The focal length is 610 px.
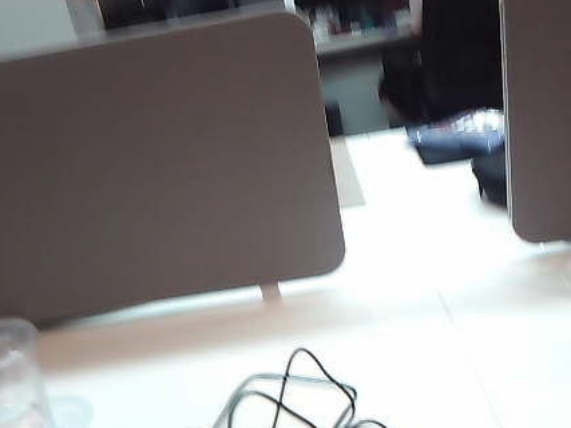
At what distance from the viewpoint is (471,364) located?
572 millimetres

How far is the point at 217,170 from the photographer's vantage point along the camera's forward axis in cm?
69.8

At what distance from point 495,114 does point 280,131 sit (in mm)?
690

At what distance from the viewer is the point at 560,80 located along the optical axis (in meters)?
0.66

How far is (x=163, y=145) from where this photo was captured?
2.255 feet

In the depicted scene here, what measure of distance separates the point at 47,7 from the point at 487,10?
79.84 inches

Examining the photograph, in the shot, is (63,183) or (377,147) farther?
(377,147)

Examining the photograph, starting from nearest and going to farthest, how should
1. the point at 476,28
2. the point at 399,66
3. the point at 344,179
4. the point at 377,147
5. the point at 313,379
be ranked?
the point at 313,379
the point at 344,179
the point at 377,147
the point at 476,28
the point at 399,66

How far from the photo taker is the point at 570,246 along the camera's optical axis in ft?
2.47

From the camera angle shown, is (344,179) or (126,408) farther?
(344,179)

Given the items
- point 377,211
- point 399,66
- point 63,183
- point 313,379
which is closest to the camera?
point 313,379

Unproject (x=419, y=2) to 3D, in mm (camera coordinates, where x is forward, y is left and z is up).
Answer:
(3133, -684, 1082)

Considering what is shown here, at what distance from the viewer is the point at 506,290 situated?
685 millimetres

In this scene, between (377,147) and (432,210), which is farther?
(377,147)

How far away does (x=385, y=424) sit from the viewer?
20.41 inches

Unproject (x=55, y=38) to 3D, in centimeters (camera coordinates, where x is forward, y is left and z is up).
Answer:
(236.8, 87.4, 66.8)

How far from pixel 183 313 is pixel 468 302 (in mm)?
348

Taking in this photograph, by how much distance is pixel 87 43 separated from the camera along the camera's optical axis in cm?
65.1

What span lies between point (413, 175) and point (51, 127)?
647 millimetres

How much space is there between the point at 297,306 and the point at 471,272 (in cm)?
21.7

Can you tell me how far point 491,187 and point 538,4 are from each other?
12.91 inches

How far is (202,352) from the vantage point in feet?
2.22

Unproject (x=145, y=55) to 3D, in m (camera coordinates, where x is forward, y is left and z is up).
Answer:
(0.653, 0.148, 0.167)
